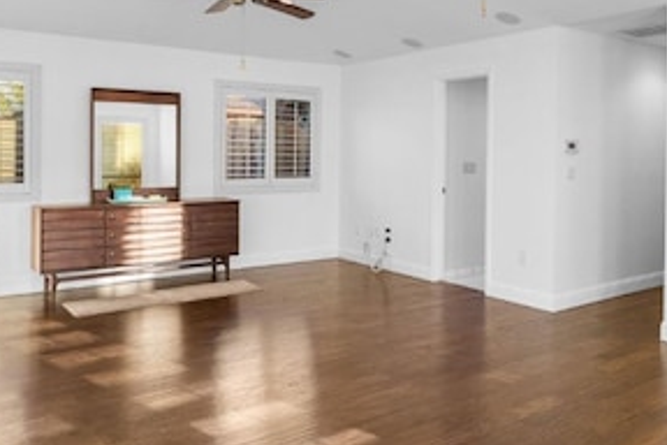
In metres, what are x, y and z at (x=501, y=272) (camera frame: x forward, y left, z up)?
(6.47, -1.63, -0.48)

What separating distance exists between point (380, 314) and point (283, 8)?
106 inches

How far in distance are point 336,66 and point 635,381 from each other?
5.97 metres

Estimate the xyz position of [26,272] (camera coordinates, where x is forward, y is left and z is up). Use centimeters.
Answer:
(757, 286, -43)

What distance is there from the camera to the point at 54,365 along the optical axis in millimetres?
5074

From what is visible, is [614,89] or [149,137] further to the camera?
[149,137]

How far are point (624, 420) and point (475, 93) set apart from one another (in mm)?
4772

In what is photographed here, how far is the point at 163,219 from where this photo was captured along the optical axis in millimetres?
7519

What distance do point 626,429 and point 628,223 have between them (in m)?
3.42

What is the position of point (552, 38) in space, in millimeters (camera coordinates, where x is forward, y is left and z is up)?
(5689, -1931, 1628)

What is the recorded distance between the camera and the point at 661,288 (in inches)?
257

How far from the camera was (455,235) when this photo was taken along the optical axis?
7517 millimetres

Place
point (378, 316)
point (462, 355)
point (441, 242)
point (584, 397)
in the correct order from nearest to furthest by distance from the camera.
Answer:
point (584, 397) → point (462, 355) → point (378, 316) → point (441, 242)

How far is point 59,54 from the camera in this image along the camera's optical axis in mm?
7495

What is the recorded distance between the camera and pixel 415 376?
4408 mm

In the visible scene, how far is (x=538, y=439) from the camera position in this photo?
11.0 ft

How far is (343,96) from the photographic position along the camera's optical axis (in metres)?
8.91

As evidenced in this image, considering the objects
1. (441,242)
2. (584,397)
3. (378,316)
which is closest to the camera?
(584,397)

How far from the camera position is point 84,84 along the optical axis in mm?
7631

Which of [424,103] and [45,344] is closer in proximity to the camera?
[45,344]

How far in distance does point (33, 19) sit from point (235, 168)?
8.39 ft

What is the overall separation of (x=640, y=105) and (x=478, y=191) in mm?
2116
